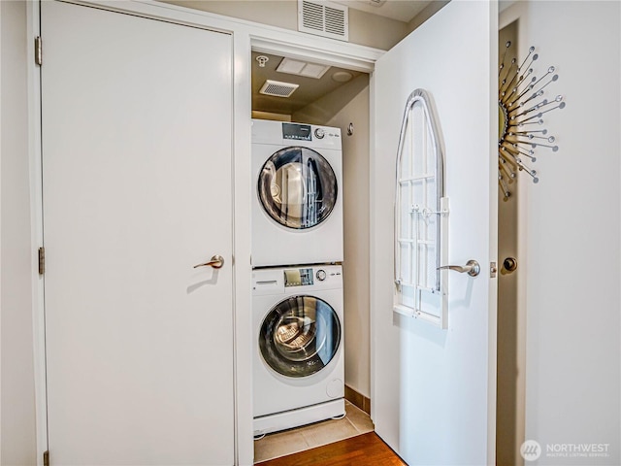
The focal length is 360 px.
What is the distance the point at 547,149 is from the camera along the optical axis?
1.38 m

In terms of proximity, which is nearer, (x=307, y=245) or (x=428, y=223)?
(x=428, y=223)

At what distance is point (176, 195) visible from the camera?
5.44ft

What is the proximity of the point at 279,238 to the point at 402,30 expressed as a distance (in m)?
1.43

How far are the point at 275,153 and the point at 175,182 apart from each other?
68cm

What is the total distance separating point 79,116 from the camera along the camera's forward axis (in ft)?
4.96

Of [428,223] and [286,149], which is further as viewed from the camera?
[286,149]

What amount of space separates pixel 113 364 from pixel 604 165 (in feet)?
6.67

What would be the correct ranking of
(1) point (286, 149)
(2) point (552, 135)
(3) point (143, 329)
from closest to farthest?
(2) point (552, 135) < (3) point (143, 329) < (1) point (286, 149)

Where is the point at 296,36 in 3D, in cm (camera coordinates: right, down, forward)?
(-7, -100, 185)

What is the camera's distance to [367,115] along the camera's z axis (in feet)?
7.66

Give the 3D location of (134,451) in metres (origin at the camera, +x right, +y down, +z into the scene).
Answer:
(-0.78, 0.97, 1.61)

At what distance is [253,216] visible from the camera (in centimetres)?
209

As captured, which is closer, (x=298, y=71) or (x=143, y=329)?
(x=143, y=329)

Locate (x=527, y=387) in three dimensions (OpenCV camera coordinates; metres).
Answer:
(0.88, 0.63, 1.47)

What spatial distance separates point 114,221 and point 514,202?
5.58 feet

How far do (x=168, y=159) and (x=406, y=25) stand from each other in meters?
1.60

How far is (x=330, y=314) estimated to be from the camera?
2248mm

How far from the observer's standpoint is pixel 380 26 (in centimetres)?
208

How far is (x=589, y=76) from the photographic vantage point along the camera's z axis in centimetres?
125

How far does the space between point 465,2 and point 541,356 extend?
1.41m

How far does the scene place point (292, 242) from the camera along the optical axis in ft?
7.15

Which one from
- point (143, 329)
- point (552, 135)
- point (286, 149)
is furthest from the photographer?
point (286, 149)
